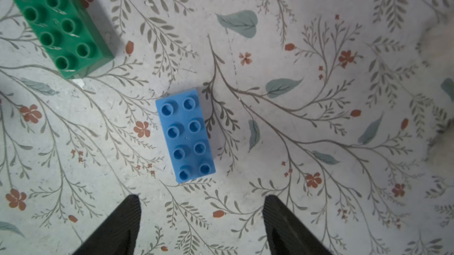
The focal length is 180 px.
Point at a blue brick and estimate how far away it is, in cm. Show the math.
Pixel: (185, 136)
Opposite edges: (175, 94), (198, 177)
Apparent size = √((198 - 175)² + (177 - 94)²) = 86 px
True size ≈ 6.4 cm
Depth = focal length · true size / apparent size = 180 · 6.4 / 86 = 13.4 cm
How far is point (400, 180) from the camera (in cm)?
17.6
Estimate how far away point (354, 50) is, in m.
0.153
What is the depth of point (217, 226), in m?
0.171
